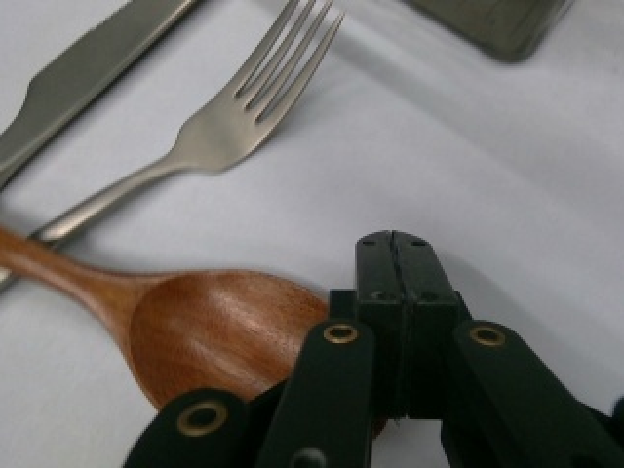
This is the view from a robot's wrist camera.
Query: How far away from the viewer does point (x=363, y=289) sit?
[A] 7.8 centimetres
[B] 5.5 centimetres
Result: A
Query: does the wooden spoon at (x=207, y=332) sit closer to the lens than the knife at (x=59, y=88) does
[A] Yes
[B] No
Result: A
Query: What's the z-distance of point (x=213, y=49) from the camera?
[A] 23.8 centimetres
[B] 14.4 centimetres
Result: B
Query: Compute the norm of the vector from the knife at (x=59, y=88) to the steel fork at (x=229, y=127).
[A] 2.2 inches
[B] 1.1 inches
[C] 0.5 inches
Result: A
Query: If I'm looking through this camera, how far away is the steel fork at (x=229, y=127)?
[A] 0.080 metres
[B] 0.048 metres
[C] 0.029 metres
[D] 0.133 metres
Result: D
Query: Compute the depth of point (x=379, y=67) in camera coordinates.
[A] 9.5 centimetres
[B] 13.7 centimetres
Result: B
